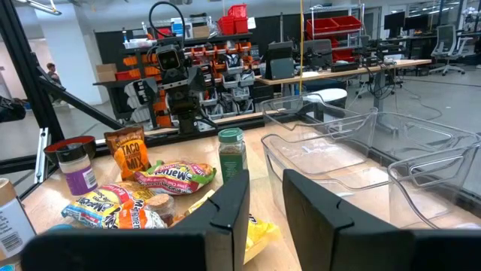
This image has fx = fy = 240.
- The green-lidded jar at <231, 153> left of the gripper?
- Yes.
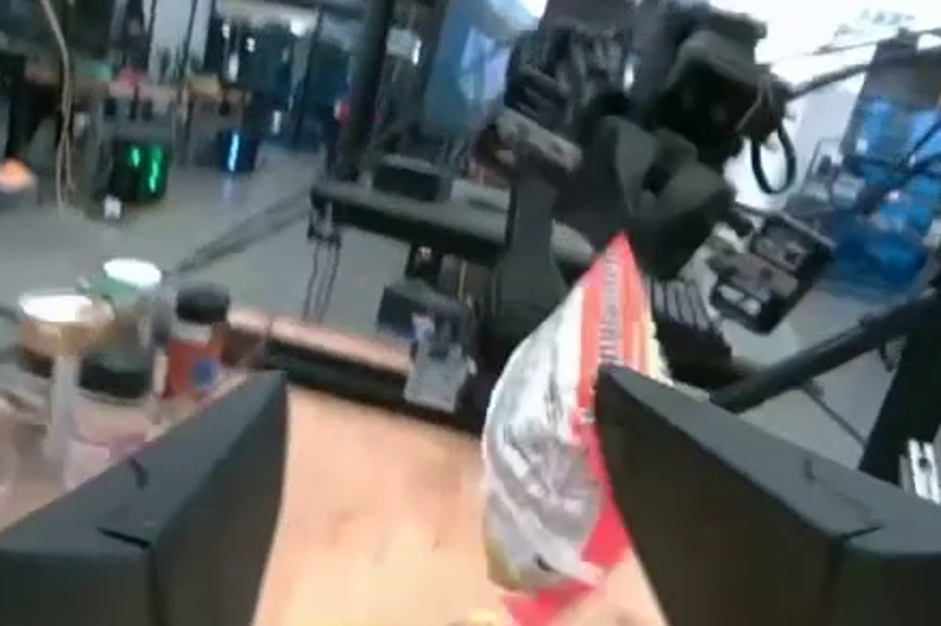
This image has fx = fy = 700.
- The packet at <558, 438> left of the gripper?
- No.
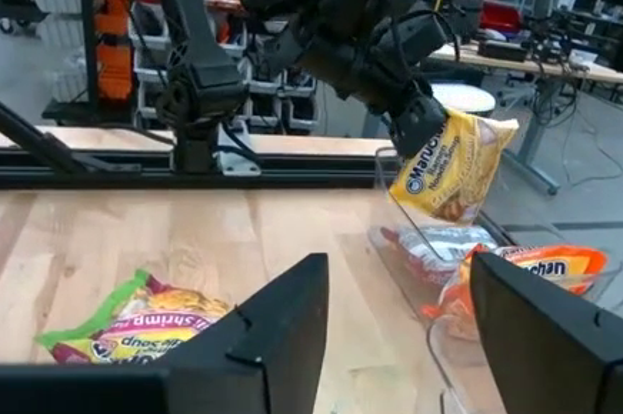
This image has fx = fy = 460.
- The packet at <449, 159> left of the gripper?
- No.
